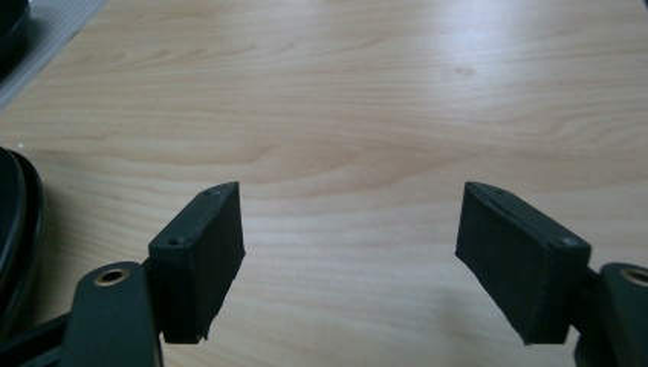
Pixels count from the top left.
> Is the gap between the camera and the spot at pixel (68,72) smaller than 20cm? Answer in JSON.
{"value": false}
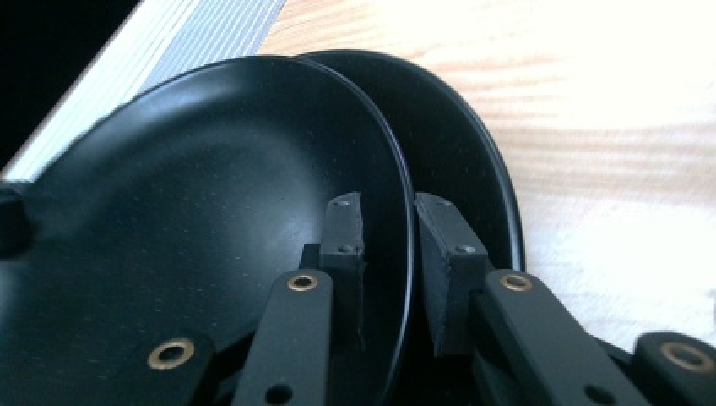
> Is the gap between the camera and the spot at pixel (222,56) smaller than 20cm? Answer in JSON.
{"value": false}
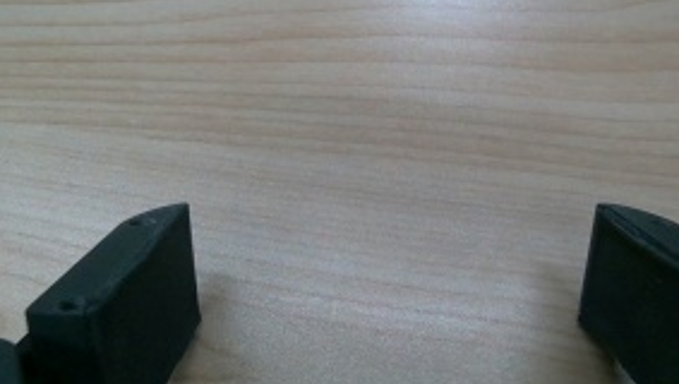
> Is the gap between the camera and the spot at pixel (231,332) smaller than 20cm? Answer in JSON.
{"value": true}
